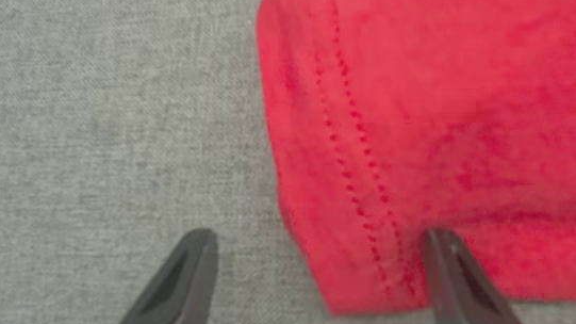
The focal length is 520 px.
**For this image, determine the depth of the point at (404, 26). (in centimetres) Just the number.**
10.0

**For this image, determine the depth of the point at (105, 268). (in centimetres) Just the number.**
11.9

**For this image, determine the depth of the point at (445, 226). (in centimetres) Just the number.**
10.0

**For this image, determine the depth of the point at (362, 233). (in centimetres) Just the number.**
10.0

**For this image, determine the depth of the point at (182, 91). (in centimetres) Just the number.**
13.1

